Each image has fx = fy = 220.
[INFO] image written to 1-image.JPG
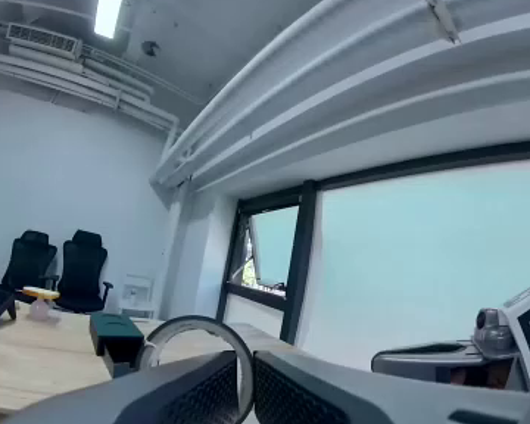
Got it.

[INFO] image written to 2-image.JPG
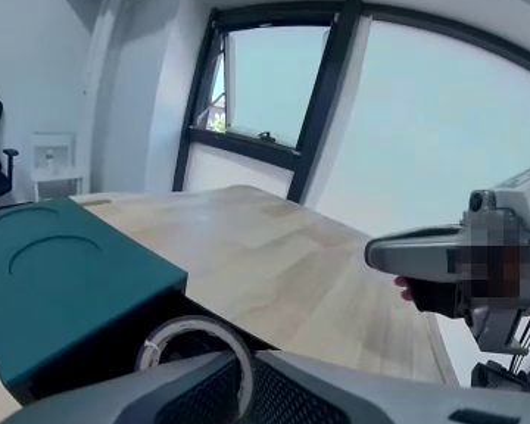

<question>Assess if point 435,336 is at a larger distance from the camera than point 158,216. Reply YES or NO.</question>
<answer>NO.</answer>
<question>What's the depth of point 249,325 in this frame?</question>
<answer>0.23 metres.</answer>
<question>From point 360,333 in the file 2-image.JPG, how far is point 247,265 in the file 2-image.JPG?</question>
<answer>0.20 metres.</answer>
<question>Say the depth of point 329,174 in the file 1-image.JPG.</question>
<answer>1.53 metres.</answer>
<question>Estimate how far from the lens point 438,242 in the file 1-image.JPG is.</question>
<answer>0.98 metres.</answer>
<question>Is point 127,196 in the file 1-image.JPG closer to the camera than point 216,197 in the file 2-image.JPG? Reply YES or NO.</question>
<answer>NO.</answer>
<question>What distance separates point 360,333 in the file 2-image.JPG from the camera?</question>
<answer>0.26 metres.</answer>
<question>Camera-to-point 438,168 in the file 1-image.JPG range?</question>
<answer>1.06 metres.</answer>
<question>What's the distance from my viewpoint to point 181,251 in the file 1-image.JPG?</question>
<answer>2.66 metres.</answer>
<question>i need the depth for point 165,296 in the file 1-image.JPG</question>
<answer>2.58 metres.</answer>
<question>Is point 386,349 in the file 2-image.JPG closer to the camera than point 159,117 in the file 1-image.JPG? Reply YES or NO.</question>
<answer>YES.</answer>
